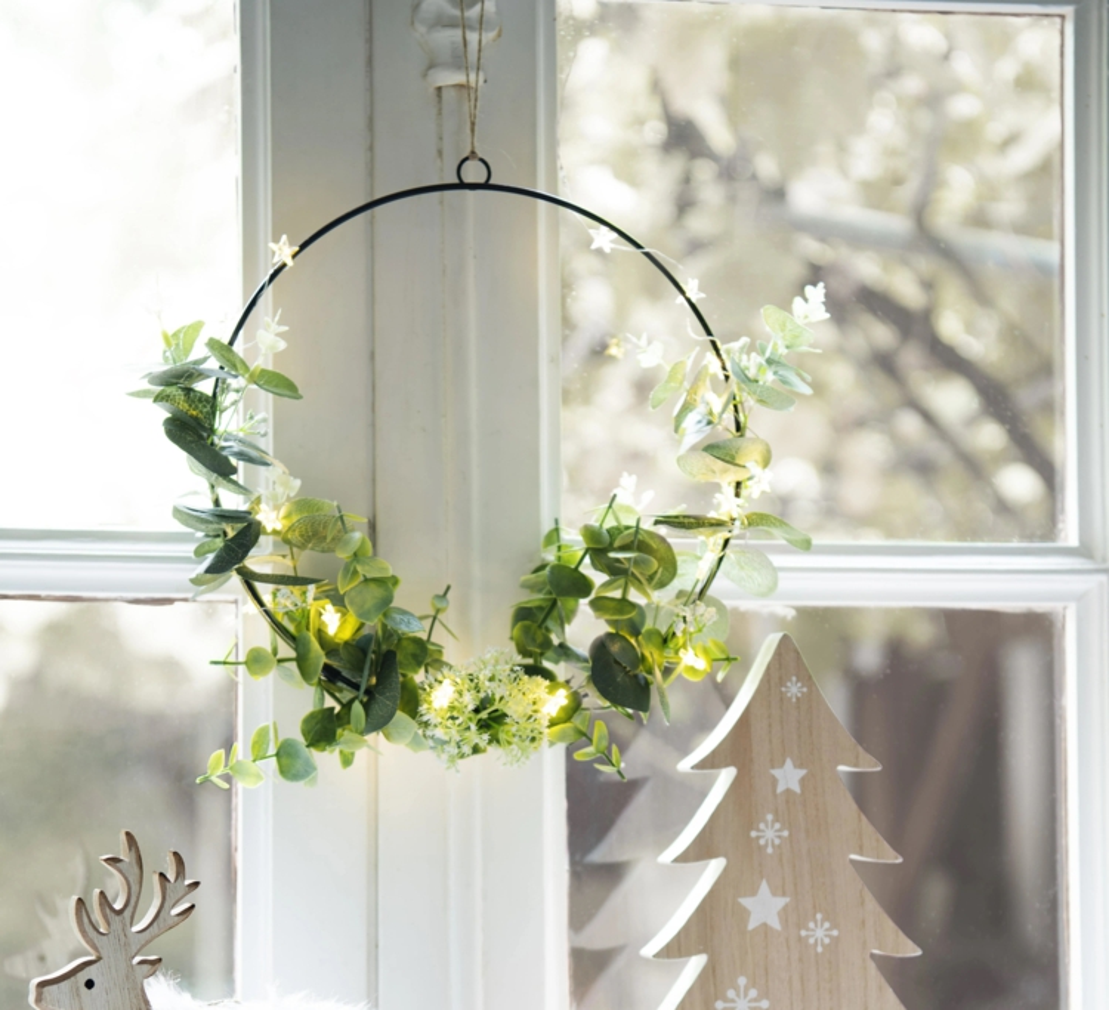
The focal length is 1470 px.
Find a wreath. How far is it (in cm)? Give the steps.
Pixel: (570, 573)
Endpoints: (197, 590), (800, 531)
Span in pixels = √((800 − 197)² + (590 − 531)²) = 606 px
Actual span ≈ 34.4 cm
Distance = focal length × actual span ÷ span in pixels = 1470 × 34.4 ÷ 606 = 83.4 cm
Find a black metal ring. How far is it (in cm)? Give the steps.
Pixel: (425, 192)
Endpoints: (216, 499), (571, 201)
Span in pixels = √((571 − 216)² + (499 − 201)²) = 463 px
Actual span ≈ 26.0 cm
Distance = focal length × actual span ÷ span in pixels = 1470 × 26.0 ÷ 463 = 82.5 cm
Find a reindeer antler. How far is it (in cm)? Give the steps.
Pixel: (166, 904)
Endpoints: (136, 953), (184, 861)
Span in pixels = √((184 − 136)² + (953 − 861)²) = 104 px
Actual span ≈ 5.4 cm
Distance = focal length × actual span ÷ span in pixels = 1470 × 5.4 ÷ 104 = 76.3 cm
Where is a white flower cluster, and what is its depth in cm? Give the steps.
Pixel: (487, 709)
Endpoints: (417, 716), (564, 703)
Span in pixels = √((564 − 417)² + (716 − 703)²) = 148 px
Actual span ≈ 8.2 cm
Distance = focal length × actual span ÷ span in pixels = 1470 × 8.2 ÷ 148 = 81.4 cm
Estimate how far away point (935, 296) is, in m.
0.98
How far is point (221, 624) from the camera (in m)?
0.92
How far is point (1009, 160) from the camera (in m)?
0.99
